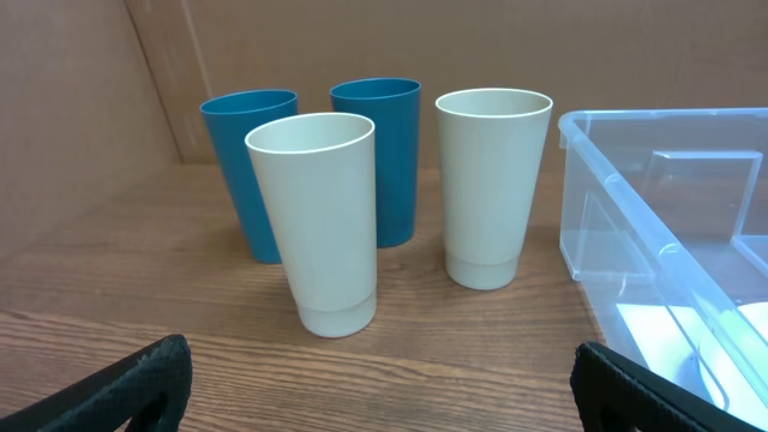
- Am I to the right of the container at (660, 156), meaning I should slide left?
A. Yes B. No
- B. No
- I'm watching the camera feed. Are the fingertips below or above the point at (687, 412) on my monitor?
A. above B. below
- A. above
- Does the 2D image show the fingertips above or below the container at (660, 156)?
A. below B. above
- A. below
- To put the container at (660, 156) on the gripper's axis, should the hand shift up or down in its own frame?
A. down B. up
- A. down
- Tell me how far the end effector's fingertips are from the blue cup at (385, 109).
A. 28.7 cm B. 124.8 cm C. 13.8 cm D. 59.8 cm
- A. 28.7 cm
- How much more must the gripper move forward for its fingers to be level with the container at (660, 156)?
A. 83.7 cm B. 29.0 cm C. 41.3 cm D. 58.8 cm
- B. 29.0 cm
